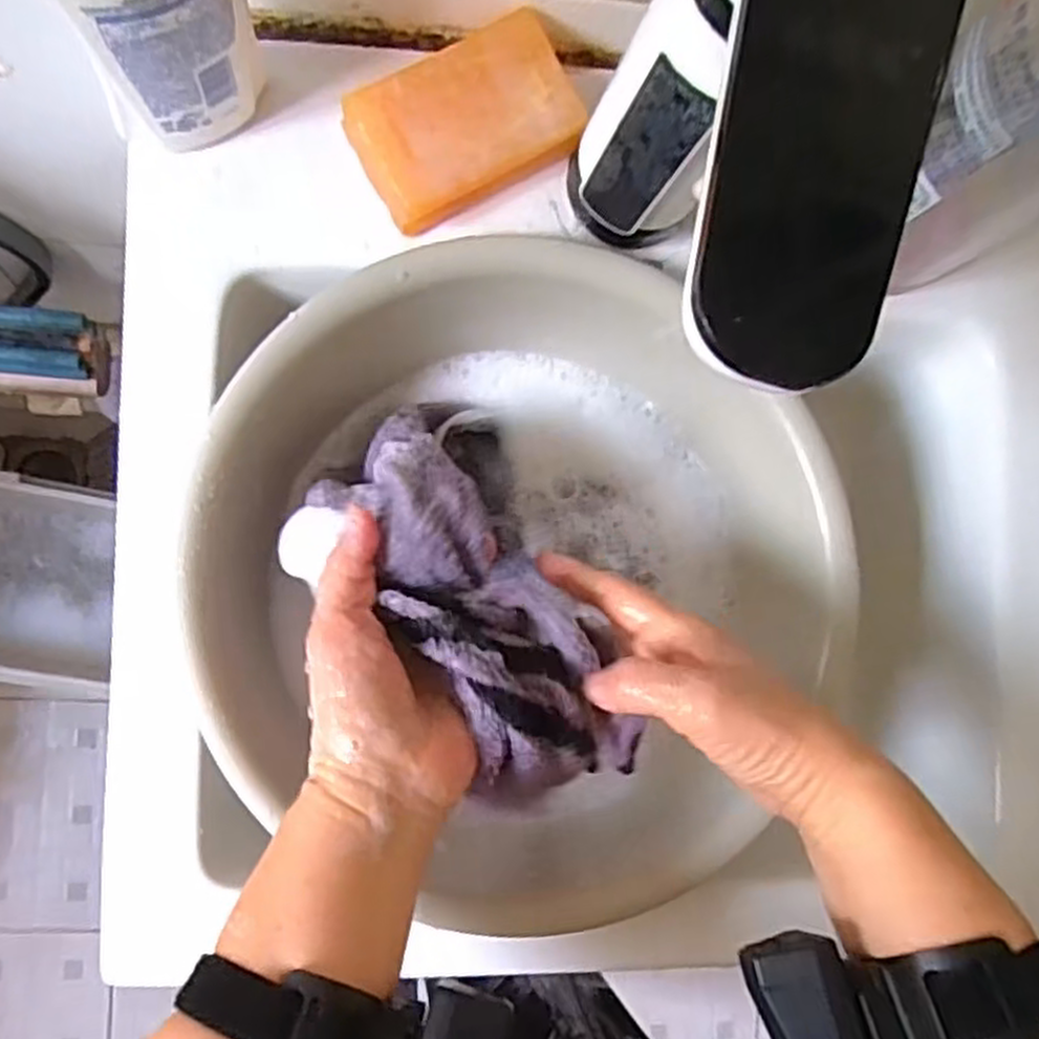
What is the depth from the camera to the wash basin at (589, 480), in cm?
44.0
